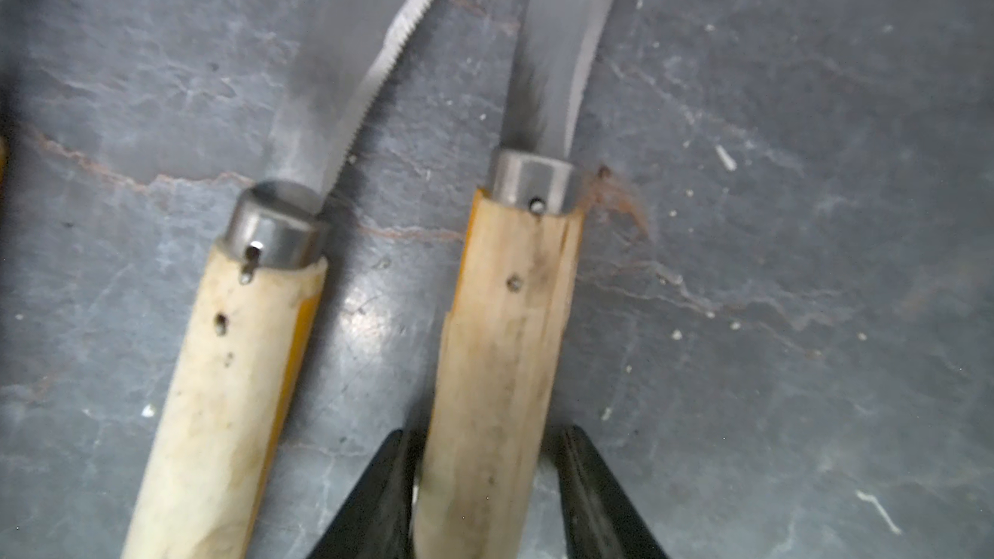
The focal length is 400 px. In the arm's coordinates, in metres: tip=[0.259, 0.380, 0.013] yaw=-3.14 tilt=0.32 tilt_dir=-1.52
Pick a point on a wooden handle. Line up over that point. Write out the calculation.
Wooden handle: at (249, 328)
Spot straight below the gripper: (490, 451)
Gap right in the image ≈ -0.044 m
Gap up in the image ≈ 0.035 m
Image right, in the arm's axes = (cos(yaw), sin(yaw)) = (cos(-3.14), sin(-3.14)) = (-1.000, -0.002)
Image up, in the arm's axes = (-sin(yaw), cos(yaw)) = (0.002, -1.000)
Move = gap right * image right + gap up * image up = -0.044 * (-1.000, -0.002) + 0.035 * (0.002, -1.000) = (0.044, -0.035) m
Target = tip + move = (0.259, 0.380) + (0.044, -0.035) = (0.303, 0.345) m
Length of the move = sqrt(0.044^2 + (-0.035)^2) = 0.056 m
Already lined up (within 0.02 m)? 0.056 >= 0.02, so no
